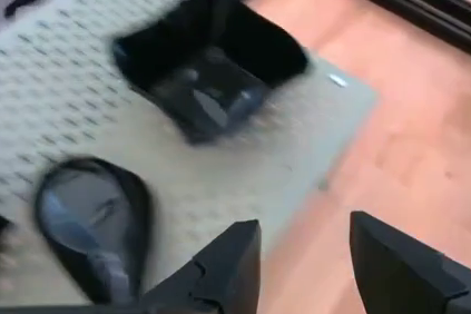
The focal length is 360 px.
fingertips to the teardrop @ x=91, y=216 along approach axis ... 0.05 m.
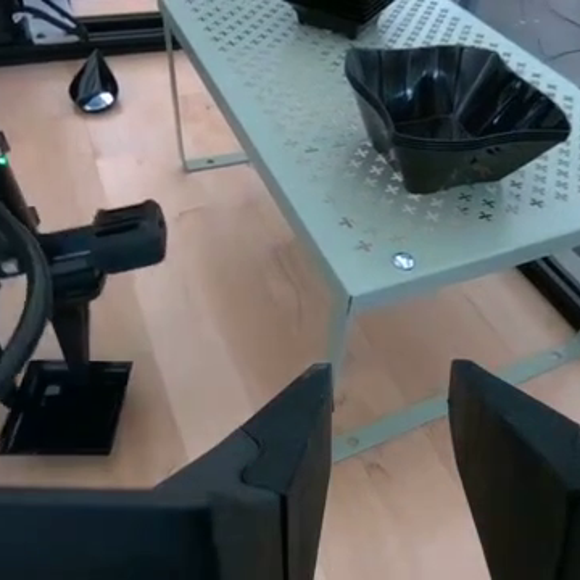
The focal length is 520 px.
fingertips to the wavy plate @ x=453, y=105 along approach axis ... 0.21 m.
